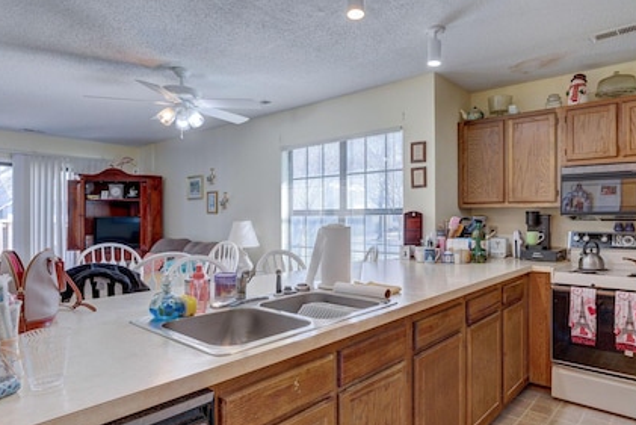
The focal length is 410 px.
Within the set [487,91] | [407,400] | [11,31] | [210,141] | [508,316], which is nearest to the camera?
[407,400]

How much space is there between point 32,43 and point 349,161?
2.52 metres

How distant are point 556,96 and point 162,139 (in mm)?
5417

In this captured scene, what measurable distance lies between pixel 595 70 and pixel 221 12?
2.82m

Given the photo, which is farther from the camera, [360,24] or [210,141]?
[210,141]

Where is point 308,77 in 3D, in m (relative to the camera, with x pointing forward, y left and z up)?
(3.52, 0.05, 1.14)

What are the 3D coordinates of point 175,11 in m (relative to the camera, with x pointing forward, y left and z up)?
(2.48, 0.79, 1.15)

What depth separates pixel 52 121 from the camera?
5384mm

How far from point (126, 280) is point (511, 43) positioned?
2.73 metres

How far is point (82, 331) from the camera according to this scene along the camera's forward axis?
4.46ft

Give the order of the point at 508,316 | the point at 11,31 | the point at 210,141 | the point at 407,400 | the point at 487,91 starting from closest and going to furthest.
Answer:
1. the point at 407,400
2. the point at 508,316
3. the point at 11,31
4. the point at 487,91
5. the point at 210,141

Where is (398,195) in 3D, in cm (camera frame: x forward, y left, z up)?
(362, -74, 15)

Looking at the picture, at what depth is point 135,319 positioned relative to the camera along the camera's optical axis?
4.80 ft

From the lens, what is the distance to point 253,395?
1073 mm

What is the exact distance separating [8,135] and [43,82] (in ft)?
8.80

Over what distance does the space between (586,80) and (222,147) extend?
4.13 m

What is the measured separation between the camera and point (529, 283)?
270 centimetres

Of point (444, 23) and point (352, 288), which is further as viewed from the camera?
point (444, 23)

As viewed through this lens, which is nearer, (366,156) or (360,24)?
(360,24)

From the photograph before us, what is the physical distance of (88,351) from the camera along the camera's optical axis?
1.15 metres

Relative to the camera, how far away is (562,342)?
2.49 meters

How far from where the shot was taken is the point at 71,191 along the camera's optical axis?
6307 millimetres

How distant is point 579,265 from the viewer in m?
2.63
